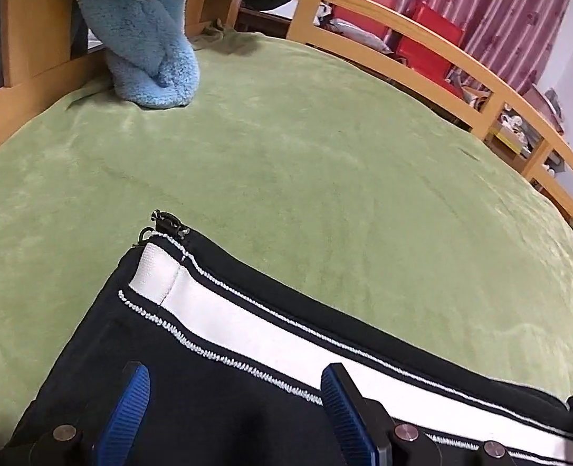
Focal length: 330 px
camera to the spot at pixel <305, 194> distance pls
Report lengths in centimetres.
34.4 cm

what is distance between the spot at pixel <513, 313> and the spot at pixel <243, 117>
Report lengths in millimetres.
454 mm

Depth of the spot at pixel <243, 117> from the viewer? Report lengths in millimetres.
431 mm

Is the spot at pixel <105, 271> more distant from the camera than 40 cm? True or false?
False

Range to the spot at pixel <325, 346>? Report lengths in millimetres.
187 mm

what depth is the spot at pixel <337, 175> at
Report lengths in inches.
15.7 in

